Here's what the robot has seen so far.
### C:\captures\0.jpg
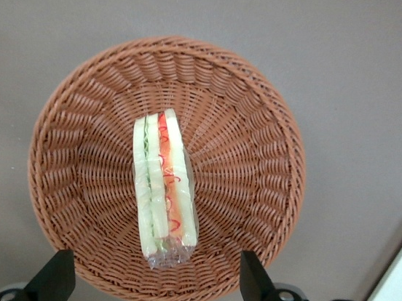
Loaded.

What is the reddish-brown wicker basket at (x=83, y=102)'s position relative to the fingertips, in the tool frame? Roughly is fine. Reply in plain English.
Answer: Head 9 cm to the left, 9 cm up and 16 cm forward.
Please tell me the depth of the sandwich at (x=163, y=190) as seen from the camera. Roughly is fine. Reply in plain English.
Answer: The depth is 25 cm.
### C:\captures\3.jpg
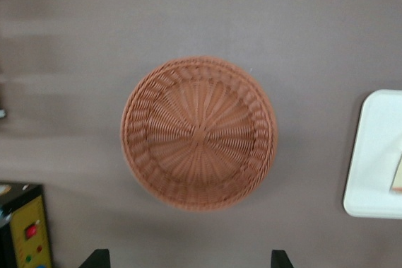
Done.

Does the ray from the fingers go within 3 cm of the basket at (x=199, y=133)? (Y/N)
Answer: N
